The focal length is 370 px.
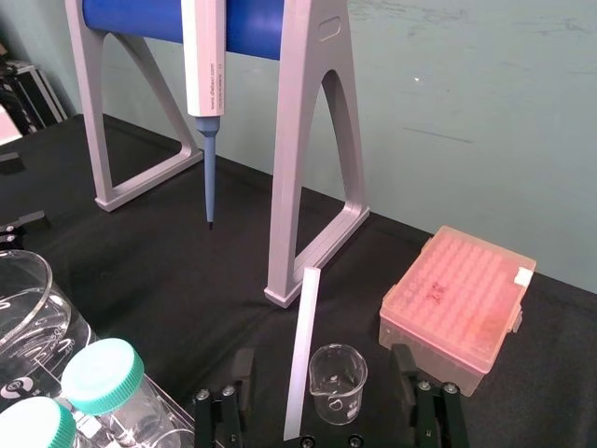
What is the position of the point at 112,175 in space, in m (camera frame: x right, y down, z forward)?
(-0.285, -0.083, 0.548)

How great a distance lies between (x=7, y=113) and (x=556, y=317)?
5.688 feet

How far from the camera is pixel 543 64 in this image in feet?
1.602

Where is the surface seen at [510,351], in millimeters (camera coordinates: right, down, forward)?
(172, 100, 301)

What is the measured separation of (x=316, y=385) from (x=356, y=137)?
220 mm

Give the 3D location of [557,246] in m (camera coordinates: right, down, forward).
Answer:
(0.437, 0.029, 0.623)

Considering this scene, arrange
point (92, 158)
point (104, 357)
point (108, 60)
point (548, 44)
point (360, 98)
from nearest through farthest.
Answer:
point (104, 357)
point (92, 158)
point (548, 44)
point (360, 98)
point (108, 60)

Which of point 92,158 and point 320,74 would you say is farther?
point 92,158

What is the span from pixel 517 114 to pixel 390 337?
43.4 cm

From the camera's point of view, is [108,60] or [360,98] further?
[108,60]

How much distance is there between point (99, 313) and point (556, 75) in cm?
62.3

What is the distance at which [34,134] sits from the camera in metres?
0.662

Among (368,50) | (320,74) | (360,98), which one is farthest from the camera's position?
(360,98)

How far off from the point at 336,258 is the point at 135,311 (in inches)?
8.13

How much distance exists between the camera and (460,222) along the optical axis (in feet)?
2.326

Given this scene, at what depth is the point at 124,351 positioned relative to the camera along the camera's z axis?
18.2cm

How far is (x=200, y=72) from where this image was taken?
269 mm

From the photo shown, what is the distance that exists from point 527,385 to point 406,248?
0.164m

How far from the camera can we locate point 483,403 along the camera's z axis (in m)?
0.272

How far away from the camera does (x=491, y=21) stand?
493mm

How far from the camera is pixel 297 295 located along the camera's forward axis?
353 mm

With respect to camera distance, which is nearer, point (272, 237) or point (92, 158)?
point (272, 237)

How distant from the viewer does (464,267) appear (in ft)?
0.998
